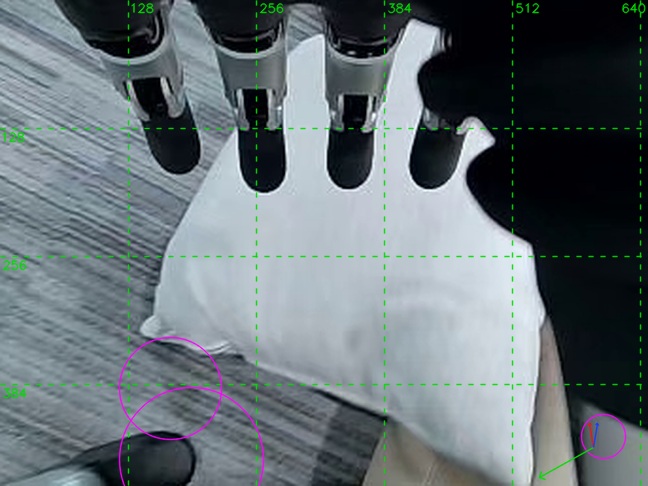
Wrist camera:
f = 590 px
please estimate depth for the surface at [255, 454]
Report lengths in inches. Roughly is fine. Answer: 22
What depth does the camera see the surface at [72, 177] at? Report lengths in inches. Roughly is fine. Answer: 24
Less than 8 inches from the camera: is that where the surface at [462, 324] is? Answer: no
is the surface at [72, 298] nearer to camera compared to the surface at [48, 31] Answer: yes
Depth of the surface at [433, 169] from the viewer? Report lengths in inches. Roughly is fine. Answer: 8
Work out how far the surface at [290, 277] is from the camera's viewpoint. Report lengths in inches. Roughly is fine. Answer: 18
